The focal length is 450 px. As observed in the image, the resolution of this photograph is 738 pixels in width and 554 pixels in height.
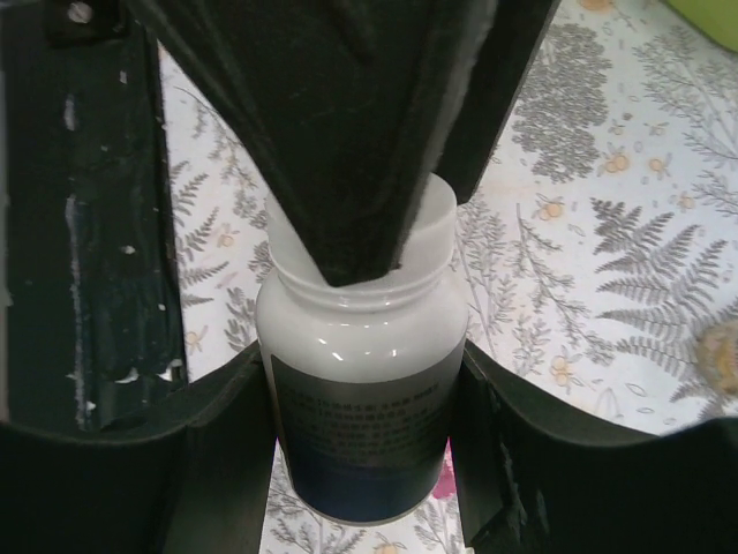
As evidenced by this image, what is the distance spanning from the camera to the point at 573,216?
31.1 centimetres

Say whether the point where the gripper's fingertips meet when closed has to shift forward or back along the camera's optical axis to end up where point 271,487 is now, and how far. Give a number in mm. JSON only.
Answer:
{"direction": "forward", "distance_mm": 139}

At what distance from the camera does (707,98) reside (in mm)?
322

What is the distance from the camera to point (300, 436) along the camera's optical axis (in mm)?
108

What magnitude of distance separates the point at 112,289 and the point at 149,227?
52 millimetres

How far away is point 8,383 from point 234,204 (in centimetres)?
20.3

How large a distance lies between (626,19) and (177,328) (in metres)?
0.406

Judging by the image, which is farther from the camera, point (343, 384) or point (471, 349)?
point (471, 349)

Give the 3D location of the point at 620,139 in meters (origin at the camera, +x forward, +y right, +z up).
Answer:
(0.321, 0.180, 0.102)

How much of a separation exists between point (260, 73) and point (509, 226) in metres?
0.276

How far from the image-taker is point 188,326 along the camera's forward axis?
315 millimetres

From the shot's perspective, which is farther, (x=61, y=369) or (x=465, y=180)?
(x=61, y=369)

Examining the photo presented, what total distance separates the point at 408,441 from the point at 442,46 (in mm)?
83

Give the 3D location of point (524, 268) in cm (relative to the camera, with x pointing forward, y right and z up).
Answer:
(30.6, 10.5, 0.9)

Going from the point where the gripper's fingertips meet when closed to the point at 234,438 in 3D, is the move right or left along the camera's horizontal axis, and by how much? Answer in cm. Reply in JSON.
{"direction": "left", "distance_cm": 2.6}

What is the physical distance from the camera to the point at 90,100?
36.3 cm

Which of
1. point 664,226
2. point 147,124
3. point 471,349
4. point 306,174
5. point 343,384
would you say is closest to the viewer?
point 306,174

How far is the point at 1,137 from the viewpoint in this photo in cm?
35.9

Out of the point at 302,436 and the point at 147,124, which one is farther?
the point at 147,124

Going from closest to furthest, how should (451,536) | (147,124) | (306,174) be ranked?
(306,174) < (451,536) < (147,124)

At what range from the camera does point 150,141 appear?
35.1cm

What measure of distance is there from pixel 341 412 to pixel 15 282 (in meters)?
0.350

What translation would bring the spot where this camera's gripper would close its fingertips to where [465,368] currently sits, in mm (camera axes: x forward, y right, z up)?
(-36, 25, -3)

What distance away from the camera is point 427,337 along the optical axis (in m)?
0.094

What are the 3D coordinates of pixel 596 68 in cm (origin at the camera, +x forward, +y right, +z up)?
(33.4, 16.9, 15.9)

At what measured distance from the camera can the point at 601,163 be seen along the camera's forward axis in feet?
1.044

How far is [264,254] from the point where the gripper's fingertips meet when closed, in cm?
19.2
